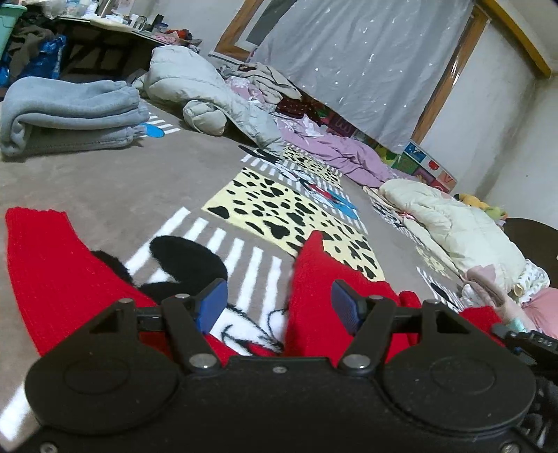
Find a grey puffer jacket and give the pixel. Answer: [209, 101]
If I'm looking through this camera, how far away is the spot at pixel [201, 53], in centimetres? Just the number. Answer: 144.9
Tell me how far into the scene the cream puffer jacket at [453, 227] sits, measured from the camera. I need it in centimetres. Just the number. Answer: 87.0
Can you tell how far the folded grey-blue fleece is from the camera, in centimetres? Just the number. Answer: 20.5
